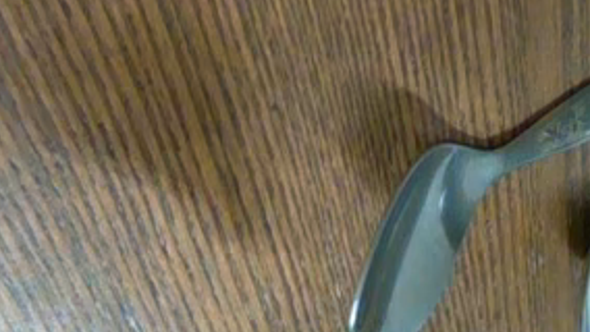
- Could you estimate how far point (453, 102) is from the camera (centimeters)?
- The distance between the lens and point (453, 102) is 11.6cm.
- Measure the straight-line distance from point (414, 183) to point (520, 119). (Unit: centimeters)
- The straight-line distance between point (414, 183) and point (520, 119) is 2.9cm.
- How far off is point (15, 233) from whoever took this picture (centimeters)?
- Point (15, 233) lies at roughly 9.7cm from the camera.
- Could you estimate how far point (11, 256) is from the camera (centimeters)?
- As far as I can tell, point (11, 256) is 9.8cm from the camera.
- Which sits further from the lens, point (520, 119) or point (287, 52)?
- Between point (287, 52) and point (520, 119), the one lying at greater depth is point (520, 119).
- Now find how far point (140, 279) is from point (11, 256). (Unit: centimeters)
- A string stretched from point (11, 256) to point (140, 279) would measure 1.8cm.
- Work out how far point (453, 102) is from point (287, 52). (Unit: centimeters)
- Going straight from point (453, 102) to point (287, 52) covers 3.3cm.
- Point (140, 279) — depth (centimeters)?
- The scene depth at point (140, 279) is 10.7cm.
